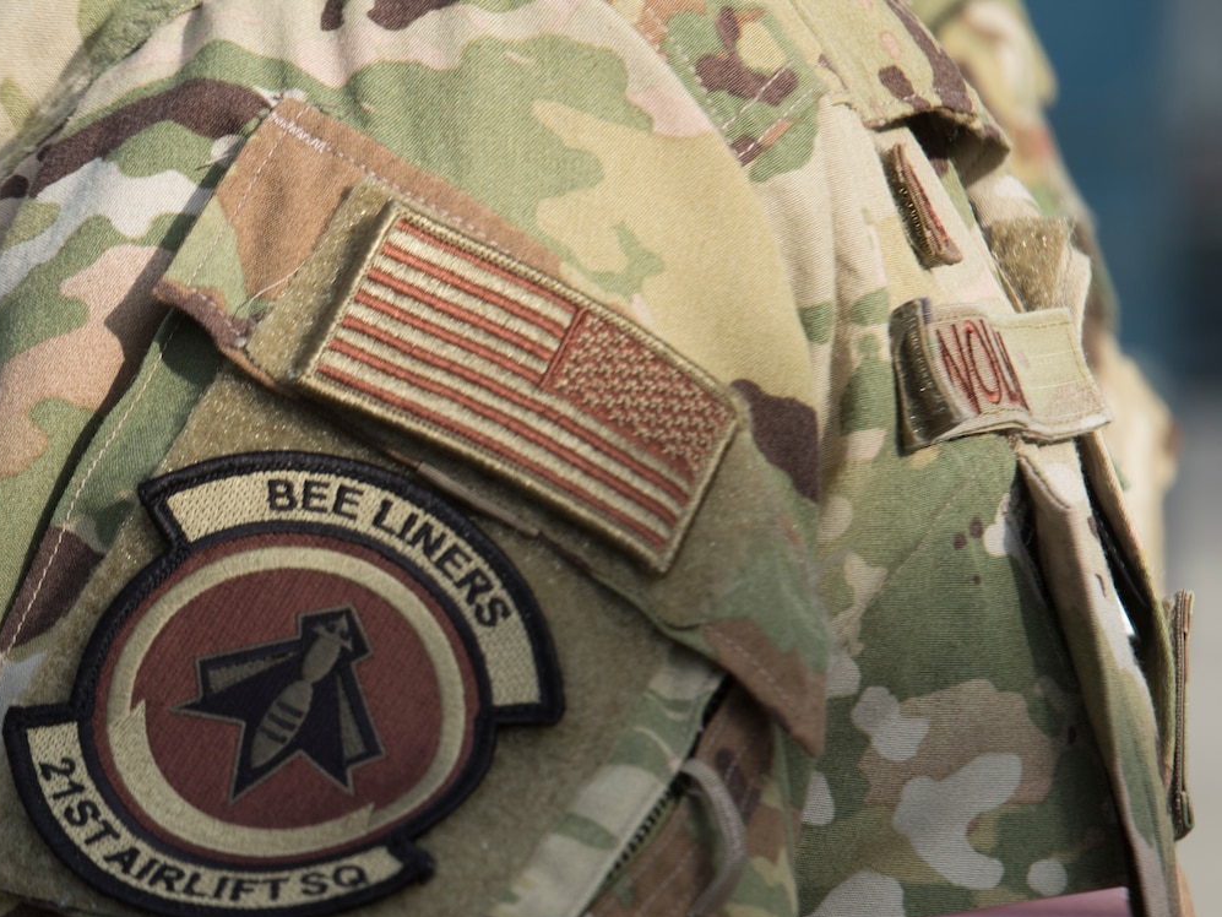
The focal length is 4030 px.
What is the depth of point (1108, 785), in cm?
99.9
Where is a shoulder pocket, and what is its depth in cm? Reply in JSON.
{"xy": [389, 643], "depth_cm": 89.0}
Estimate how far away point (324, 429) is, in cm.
90.8
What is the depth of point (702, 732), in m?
0.92
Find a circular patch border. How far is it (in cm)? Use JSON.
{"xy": [318, 878], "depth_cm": 87.9}
